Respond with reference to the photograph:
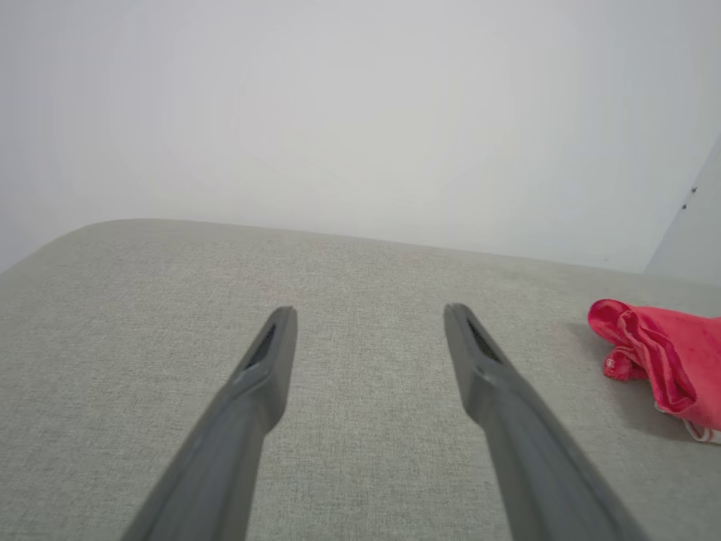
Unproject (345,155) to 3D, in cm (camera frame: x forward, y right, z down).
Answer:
(63.7, -2.4, -20.1)

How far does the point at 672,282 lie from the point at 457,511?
0.537 meters

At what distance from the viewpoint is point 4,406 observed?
0.789 ft

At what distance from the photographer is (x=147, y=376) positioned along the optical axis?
268mm

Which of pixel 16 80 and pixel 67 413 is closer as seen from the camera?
pixel 67 413

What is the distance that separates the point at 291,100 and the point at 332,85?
71 mm

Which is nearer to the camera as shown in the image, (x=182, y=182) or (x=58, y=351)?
(x=58, y=351)

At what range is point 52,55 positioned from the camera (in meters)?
0.541

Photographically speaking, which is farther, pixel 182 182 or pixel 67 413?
pixel 182 182

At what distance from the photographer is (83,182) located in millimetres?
653

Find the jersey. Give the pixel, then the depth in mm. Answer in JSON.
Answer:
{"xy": [720, 375], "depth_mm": 265}

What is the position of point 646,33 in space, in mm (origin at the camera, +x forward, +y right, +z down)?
(538, 451, -375)

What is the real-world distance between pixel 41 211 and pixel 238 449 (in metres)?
0.844

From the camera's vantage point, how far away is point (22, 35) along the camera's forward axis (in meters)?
0.523

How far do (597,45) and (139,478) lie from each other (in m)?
0.762

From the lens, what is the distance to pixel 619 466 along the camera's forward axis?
0.806 feet

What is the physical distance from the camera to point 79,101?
22.91 inches

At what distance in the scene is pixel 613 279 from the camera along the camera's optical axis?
49.9 centimetres
